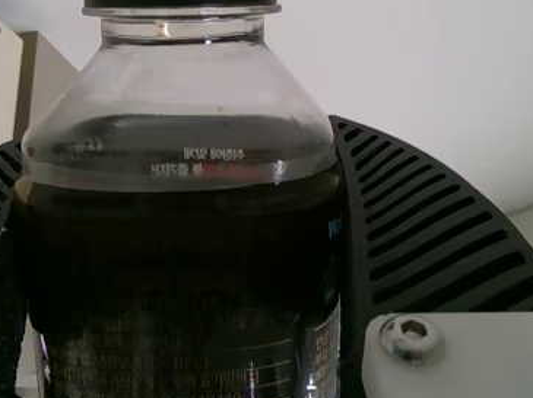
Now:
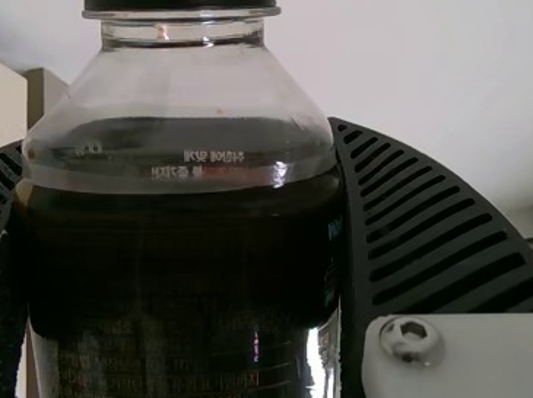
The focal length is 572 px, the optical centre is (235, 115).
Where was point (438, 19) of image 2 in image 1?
[402, 28]
